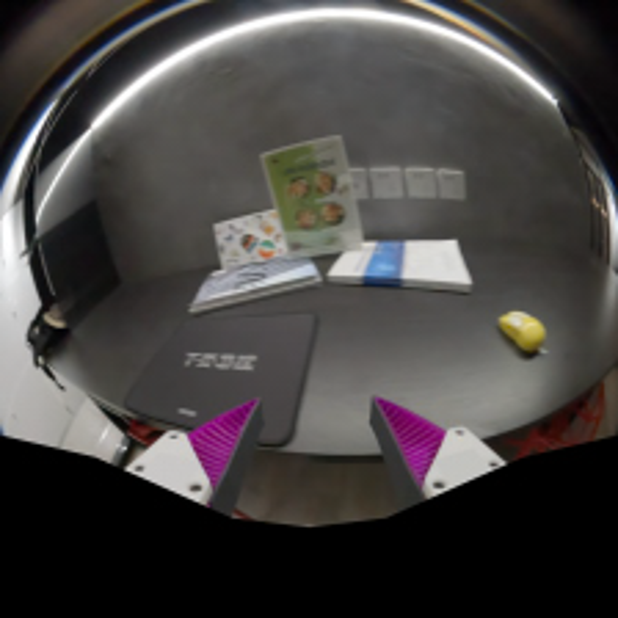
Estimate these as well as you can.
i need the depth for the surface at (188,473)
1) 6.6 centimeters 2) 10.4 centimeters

1) 6.6 centimeters

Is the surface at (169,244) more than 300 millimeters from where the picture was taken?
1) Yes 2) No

1) Yes

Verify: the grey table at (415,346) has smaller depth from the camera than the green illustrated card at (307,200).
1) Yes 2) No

1) Yes

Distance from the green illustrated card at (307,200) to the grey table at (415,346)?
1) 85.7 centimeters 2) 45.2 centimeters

2) 45.2 centimeters

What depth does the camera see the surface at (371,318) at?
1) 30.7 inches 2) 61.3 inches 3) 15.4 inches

3) 15.4 inches

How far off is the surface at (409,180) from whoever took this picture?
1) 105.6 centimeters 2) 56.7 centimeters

2) 56.7 centimeters

